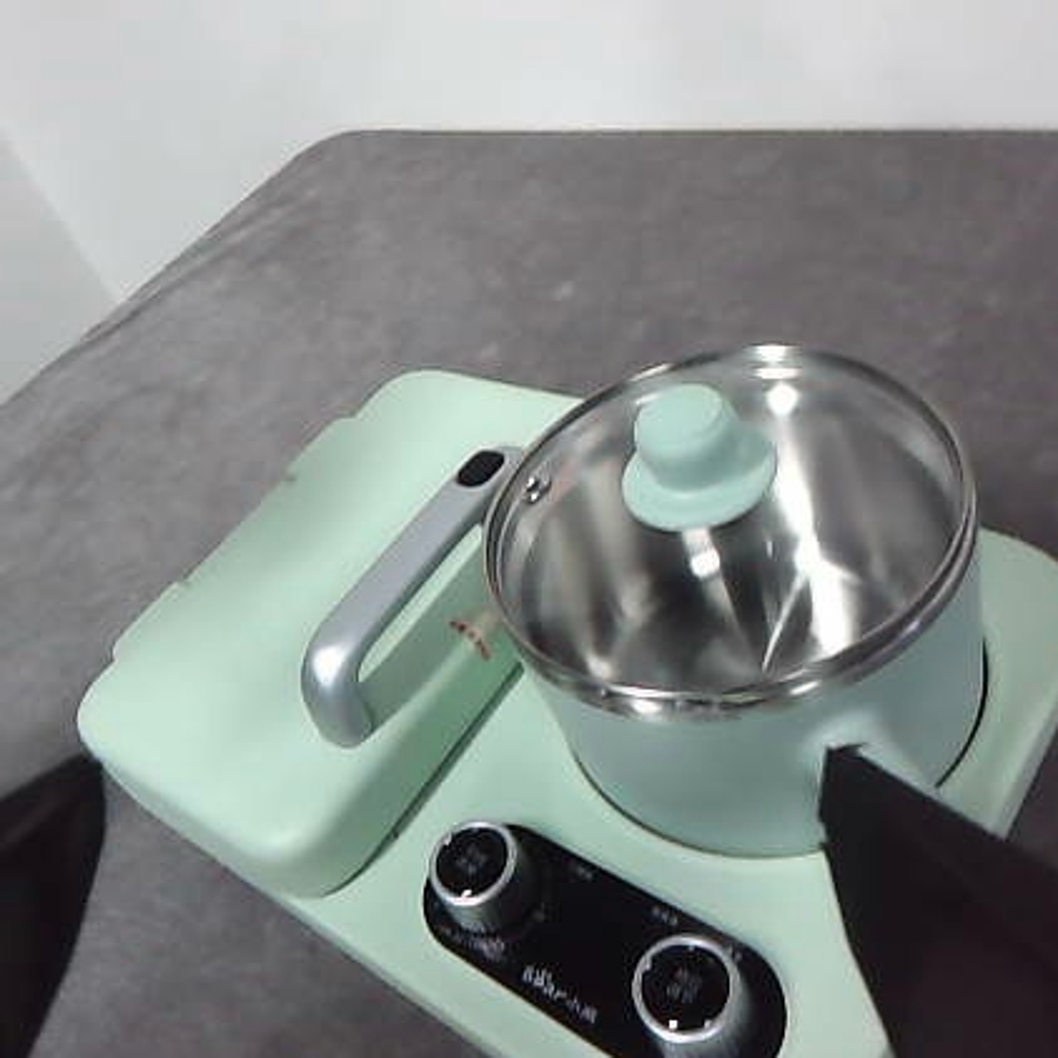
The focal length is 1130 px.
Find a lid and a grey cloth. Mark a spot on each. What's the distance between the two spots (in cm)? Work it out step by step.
Lid: pixel (733, 532), depth: about 35.1 cm
Grey cloth: pixel (1046, 282), depth: about 60.4 cm
Offset in the image plane: about 26.1 cm
Depth offset = 60.4 - 35.1 = 25.3 cm
Distance = sqrt(offset in the image plane^2 + depth offset^2) = sqrt(26.1^2 + 25.3^2) = 36.3 cm
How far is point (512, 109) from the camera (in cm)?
96.0
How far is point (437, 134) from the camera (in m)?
1.027
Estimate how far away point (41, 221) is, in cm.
154.1
